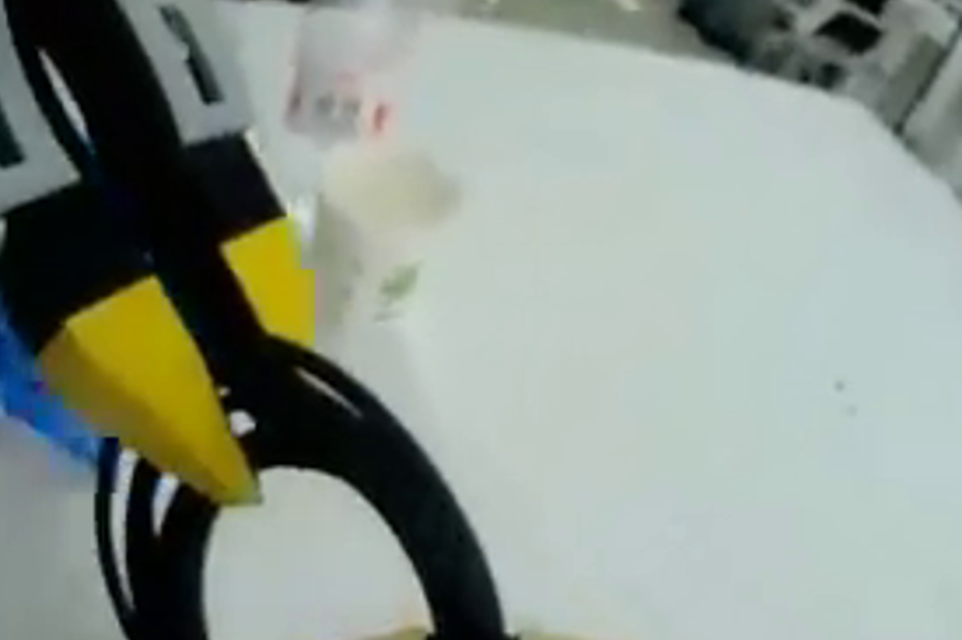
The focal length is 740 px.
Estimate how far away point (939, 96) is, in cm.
315.5
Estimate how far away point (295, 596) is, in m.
0.28
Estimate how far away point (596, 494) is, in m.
0.36
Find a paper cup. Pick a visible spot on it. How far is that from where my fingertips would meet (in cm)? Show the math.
Where the fingertips would meet: pixel (531, 615), depth ≈ 12.8 cm
Paper cup: pixel (379, 204), depth ≈ 33.9 cm
Ahead = object depth − fingertip depth = 33.9 − 12.8 = 21.1 cm
Right of the fingertips ≈ -5.3 cm
Down from the fingertips ≈ -10.5 cm
Total distance = √(ahead² + right² + down²) = √(21.1² + (-5.3)² + (-10.5)²) = 24.2 cm
